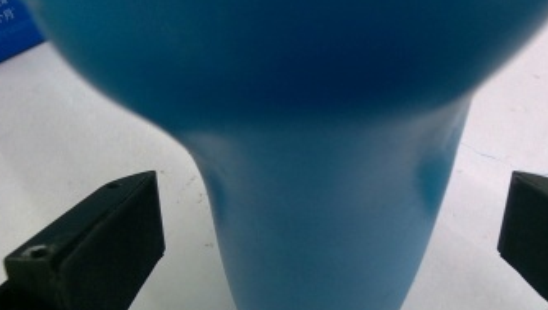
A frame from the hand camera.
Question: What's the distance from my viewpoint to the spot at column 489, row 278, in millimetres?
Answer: 145 mm

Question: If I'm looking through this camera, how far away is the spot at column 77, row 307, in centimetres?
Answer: 6.3 cm

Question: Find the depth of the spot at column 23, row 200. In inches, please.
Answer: 8.0 in

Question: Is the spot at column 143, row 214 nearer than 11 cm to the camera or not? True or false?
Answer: true

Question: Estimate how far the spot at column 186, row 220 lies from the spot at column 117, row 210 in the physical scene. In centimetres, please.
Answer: 11.0 cm

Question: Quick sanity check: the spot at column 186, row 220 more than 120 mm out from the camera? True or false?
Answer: true

